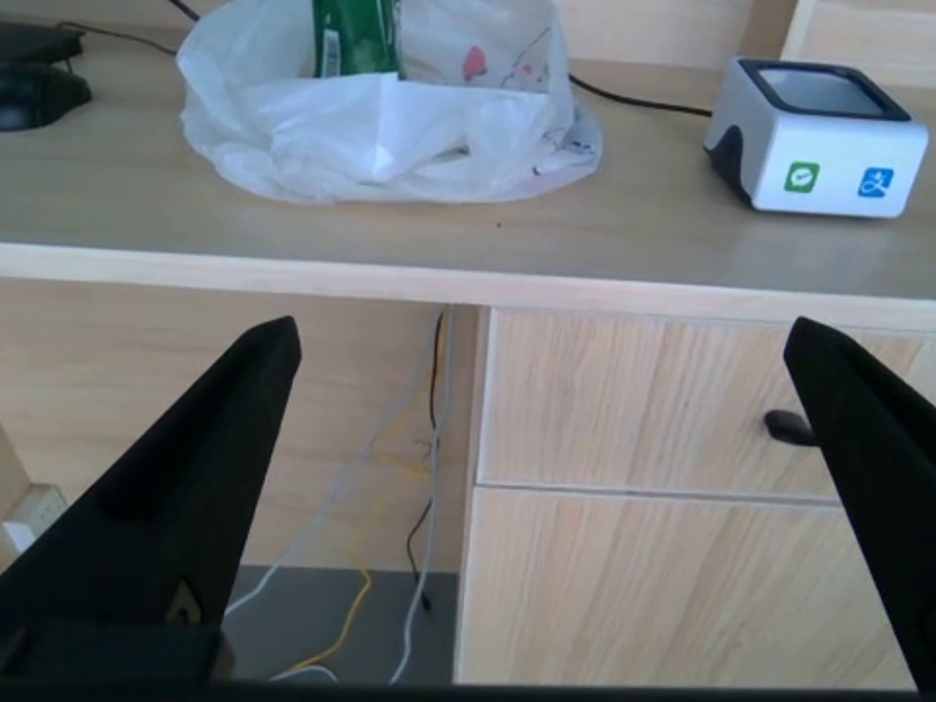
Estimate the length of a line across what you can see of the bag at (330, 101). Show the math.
Real span ≈ 23.6 cm
Edges: (186, 101), (574, 101)
Span in pixels = 574 - 186 = 388 px
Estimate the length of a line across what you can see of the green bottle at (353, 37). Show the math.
Real span ≈ 5.5 cm
Edges: (317, 39), (399, 35)
Span in pixels = √((399 - 317)² + (39 - 35)²) = 82 px
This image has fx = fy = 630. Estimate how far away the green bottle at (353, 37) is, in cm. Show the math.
Depth = focal length · real span / span in pixels = 630 · 5.5 / 82 = 42.3 cm
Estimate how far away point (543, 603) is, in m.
0.466
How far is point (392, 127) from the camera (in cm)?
26.5
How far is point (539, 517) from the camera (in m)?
0.411
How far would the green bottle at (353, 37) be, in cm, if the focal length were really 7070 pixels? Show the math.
Depth = focal length · real span / span in pixels = 7070 · 5.5 / 82 = 474.2 cm
